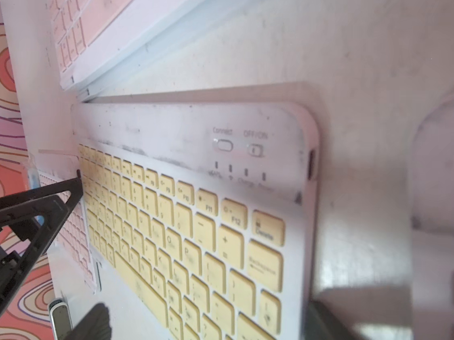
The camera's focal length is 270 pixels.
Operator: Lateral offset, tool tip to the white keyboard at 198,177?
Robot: left: 0.5 cm
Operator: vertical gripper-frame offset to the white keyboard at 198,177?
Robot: up: 2.4 cm
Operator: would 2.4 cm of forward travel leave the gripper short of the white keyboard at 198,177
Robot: yes
